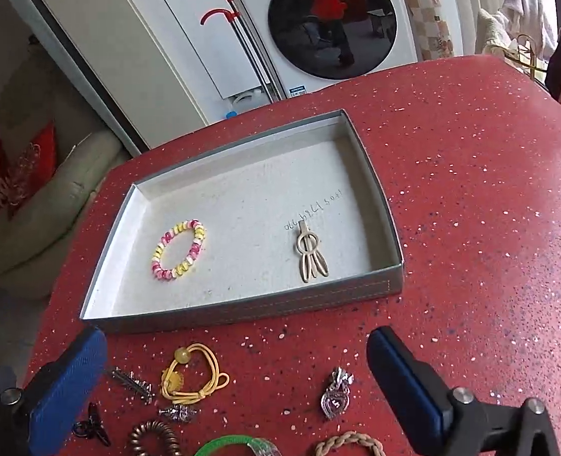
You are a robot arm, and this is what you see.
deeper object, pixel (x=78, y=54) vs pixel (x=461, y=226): Pixel (x=78, y=54).
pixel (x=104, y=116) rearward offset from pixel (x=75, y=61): 21 cm.
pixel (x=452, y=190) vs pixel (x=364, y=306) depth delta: 4 cm.
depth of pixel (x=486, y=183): 24 cm.
